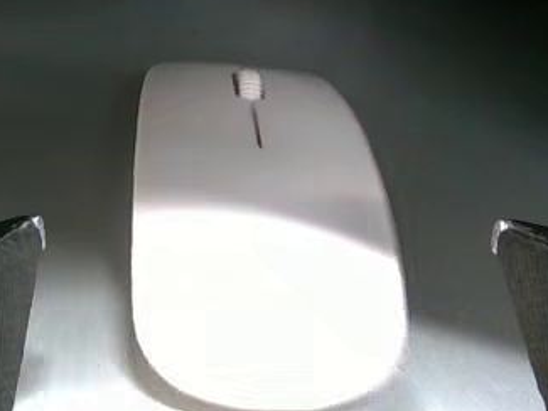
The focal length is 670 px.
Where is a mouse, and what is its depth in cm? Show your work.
Position in the image: (265, 236)
Opposite edges: (132, 240), (397, 240)
Apparent size = 397 - 132 = 265 px
Actual size ≈ 5.5 cm
Depth = focal length * actual size / apparent size = 670 * 5.5 / 265 = 13.9 cm
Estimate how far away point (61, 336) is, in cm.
13.1
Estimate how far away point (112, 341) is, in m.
0.132
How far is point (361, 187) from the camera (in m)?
0.149
